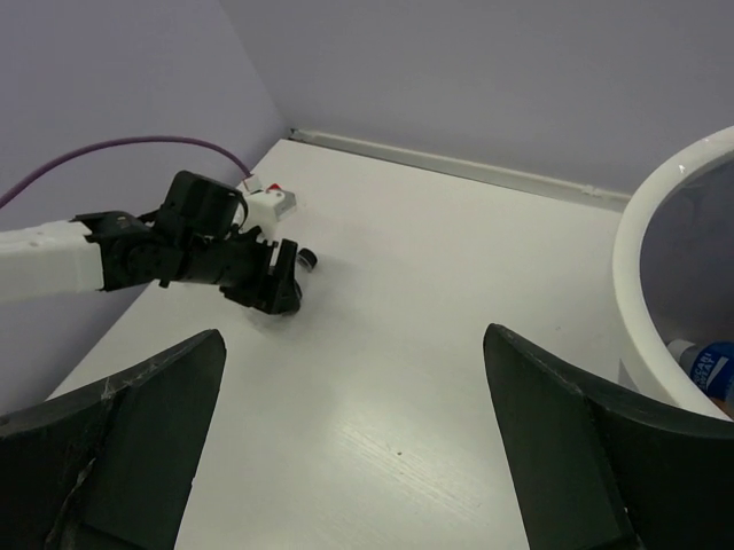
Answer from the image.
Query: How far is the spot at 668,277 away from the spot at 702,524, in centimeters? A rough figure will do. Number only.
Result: 34
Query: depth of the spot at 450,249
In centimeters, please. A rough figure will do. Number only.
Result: 64
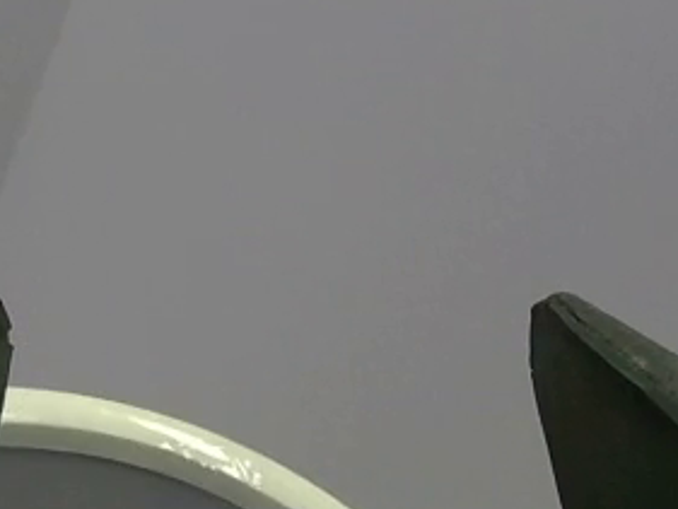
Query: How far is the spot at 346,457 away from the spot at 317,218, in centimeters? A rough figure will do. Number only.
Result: 15
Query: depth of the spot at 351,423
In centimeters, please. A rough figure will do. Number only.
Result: 58
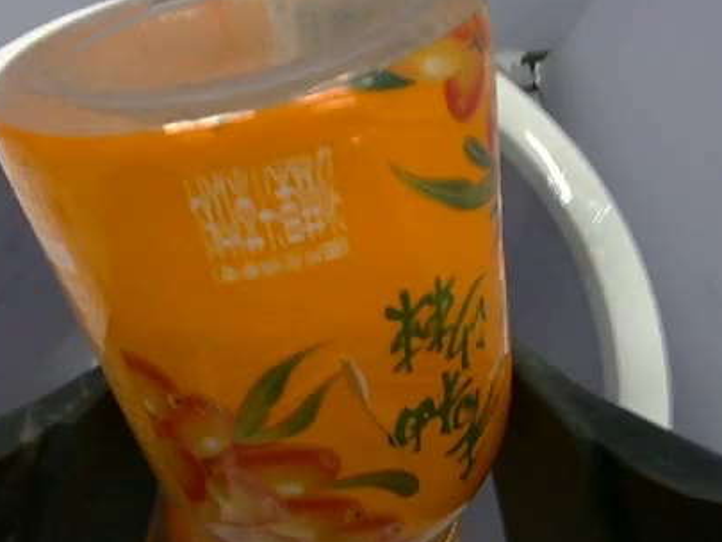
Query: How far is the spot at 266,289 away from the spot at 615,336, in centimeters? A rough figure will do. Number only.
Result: 19
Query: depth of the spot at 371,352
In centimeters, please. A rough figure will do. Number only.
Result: 9
